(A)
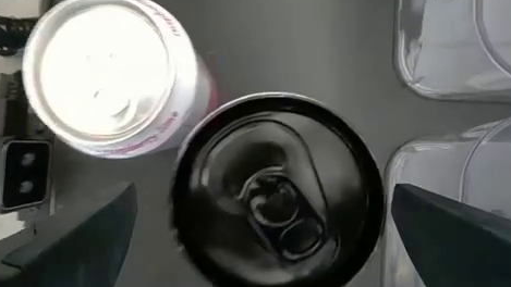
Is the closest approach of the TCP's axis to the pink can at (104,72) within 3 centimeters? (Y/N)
N.

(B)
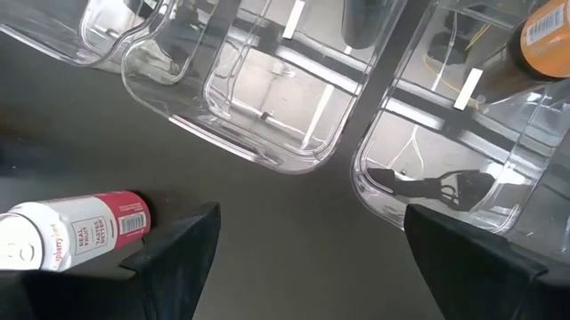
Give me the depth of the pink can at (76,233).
I'd say 22.3 centimeters.

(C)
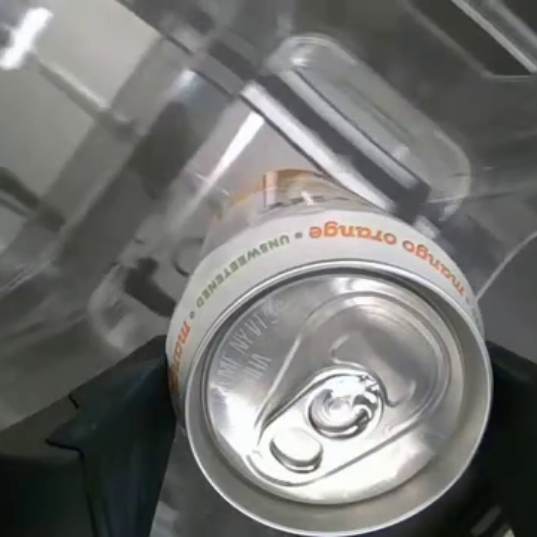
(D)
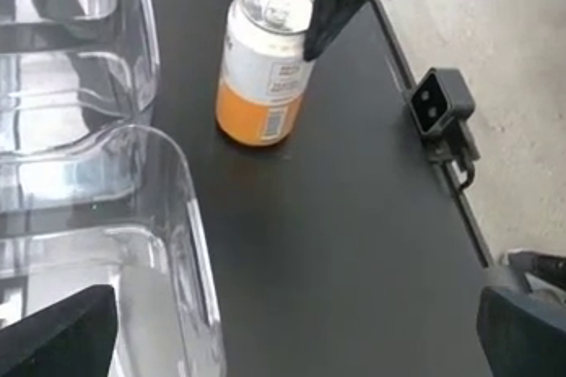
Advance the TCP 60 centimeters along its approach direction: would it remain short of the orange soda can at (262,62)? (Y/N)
N.

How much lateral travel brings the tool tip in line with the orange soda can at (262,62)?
About 0.8 centimeters to the left, I think.

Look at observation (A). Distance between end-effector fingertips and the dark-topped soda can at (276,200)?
About 1.0 centimeters.

